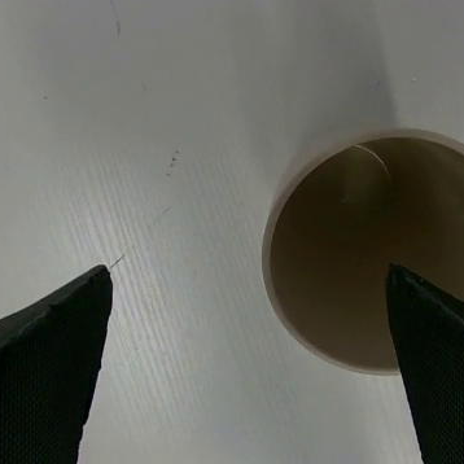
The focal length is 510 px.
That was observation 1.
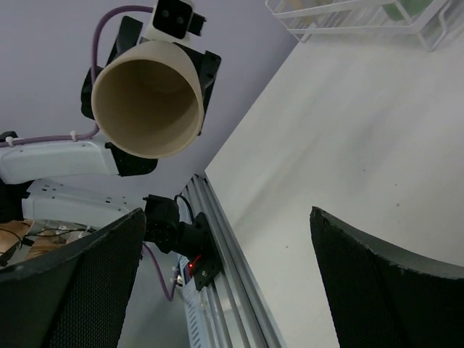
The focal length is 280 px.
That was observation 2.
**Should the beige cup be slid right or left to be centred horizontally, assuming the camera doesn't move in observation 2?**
Right.

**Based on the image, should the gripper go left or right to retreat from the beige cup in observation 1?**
Left.

